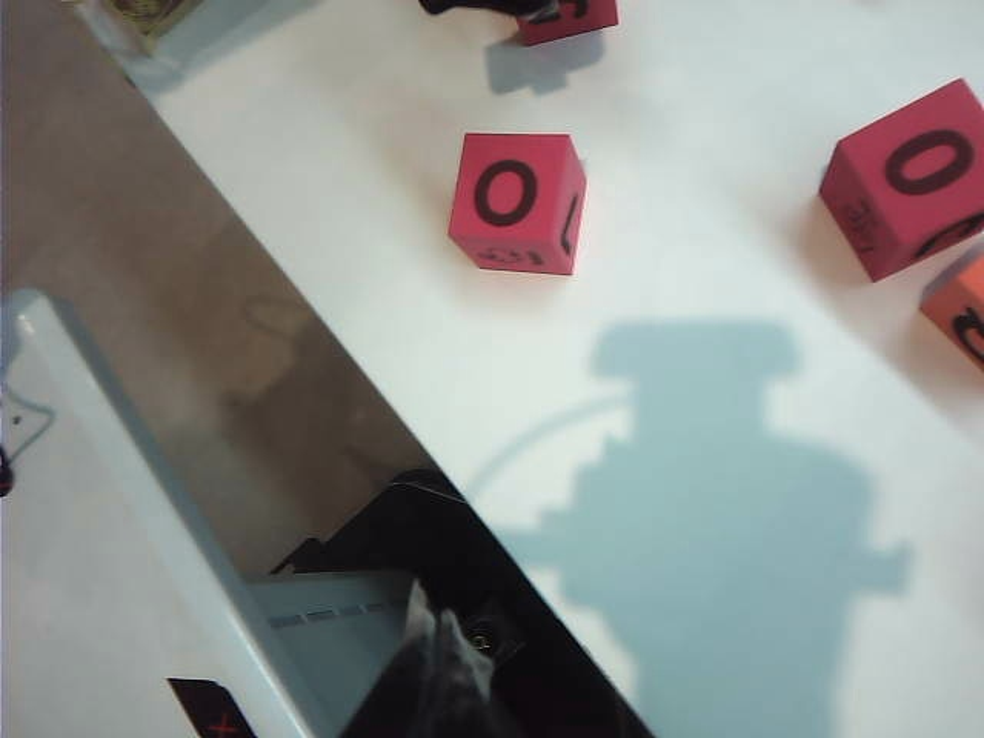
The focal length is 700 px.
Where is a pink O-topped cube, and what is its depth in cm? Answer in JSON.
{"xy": [520, 180], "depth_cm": 31.5}
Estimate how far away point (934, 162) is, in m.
0.27
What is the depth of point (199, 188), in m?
1.36
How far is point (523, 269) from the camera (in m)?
0.36
